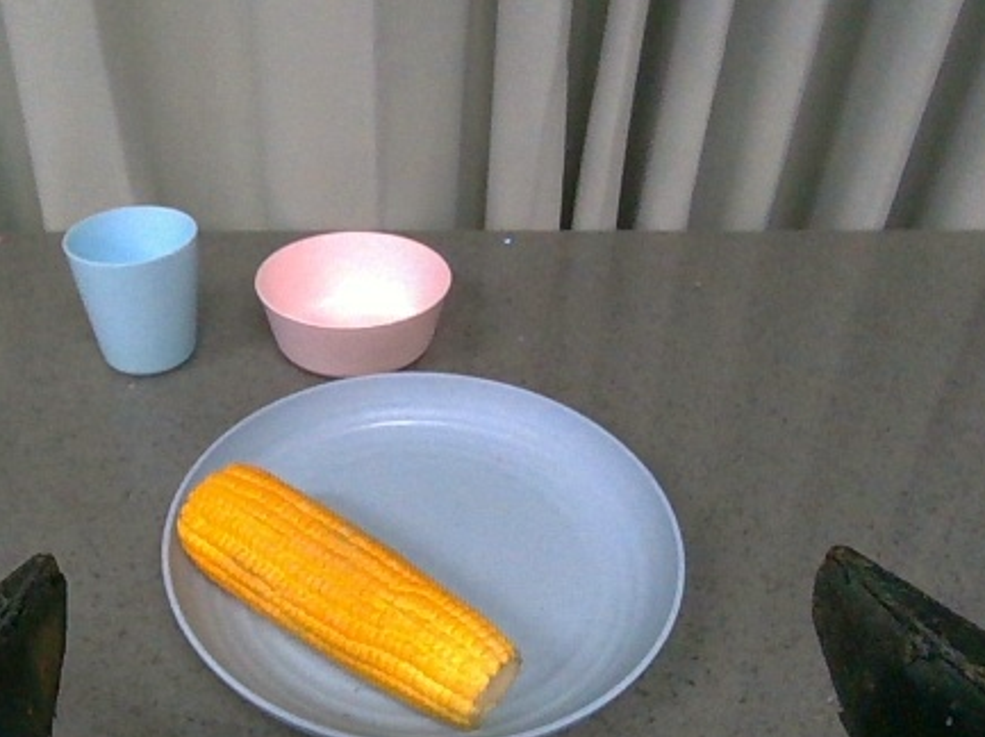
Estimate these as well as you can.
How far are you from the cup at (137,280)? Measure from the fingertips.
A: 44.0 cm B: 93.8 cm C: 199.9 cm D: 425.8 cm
A: 44.0 cm

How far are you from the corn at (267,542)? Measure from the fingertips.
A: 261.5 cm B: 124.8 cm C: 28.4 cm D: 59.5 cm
C: 28.4 cm

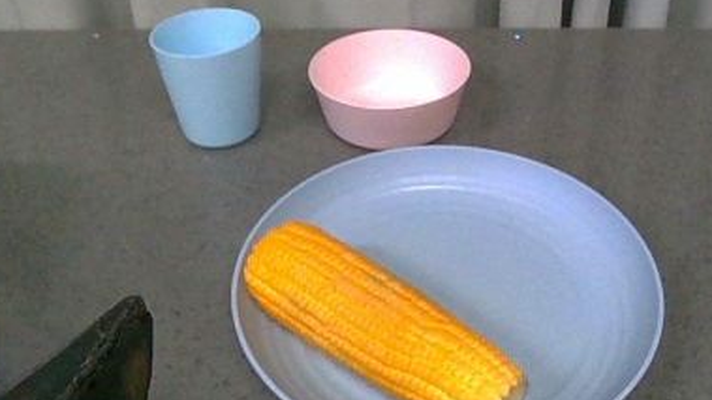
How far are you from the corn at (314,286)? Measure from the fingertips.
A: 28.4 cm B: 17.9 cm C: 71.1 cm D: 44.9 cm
A: 28.4 cm

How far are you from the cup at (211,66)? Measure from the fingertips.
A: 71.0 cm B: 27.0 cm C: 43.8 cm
C: 43.8 cm

